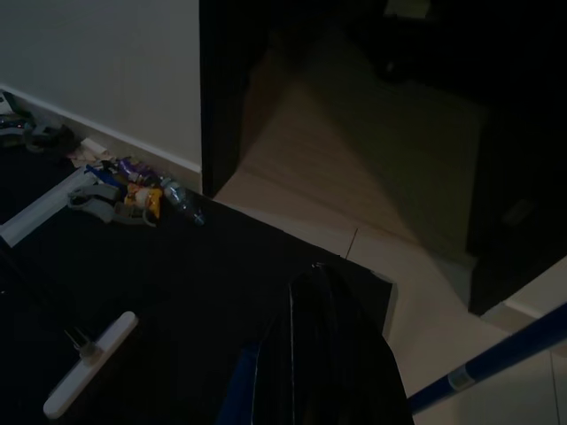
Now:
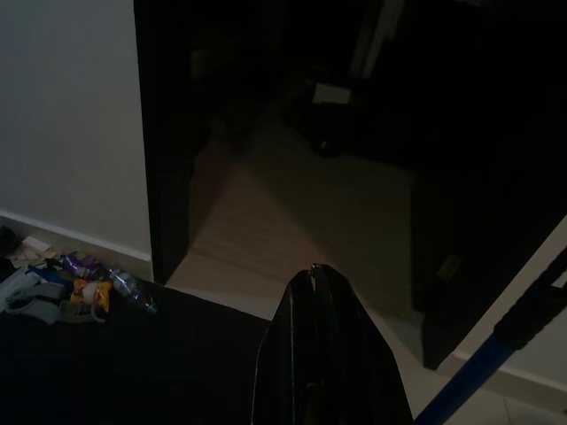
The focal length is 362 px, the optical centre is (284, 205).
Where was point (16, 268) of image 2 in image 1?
[76, 168]
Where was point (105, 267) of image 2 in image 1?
[157, 175]
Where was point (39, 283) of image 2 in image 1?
[96, 184]
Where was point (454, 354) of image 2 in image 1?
[506, 303]
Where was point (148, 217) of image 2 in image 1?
[200, 126]
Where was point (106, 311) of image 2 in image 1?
[157, 216]
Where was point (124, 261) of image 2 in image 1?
[175, 171]
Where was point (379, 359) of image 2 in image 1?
on the gripper
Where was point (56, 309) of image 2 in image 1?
[111, 209]
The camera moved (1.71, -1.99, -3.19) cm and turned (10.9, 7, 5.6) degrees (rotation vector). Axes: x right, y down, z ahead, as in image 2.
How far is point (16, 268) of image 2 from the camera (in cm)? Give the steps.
Same point in image 1: (76, 168)
Lens distortion: small
With the camera's turn undone = (76, 168) rotated by (-10.9, -7, -5.6) degrees = (12, 261)
Disparity in y = 261 - 268 = -7 px, too small to triangulate
Depth by eye ≈ 65.6 cm
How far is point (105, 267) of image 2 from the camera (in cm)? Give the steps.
Same point in image 1: (157, 175)
Lens distortion: small
With the camera's turn undone = (157, 175) rotated by (-10.9, -7, -5.6) degrees = (105, 260)
Disparity in y = 260 - 267 = -7 px, too small to triangulate
Depth by eye ≈ 67.4 cm
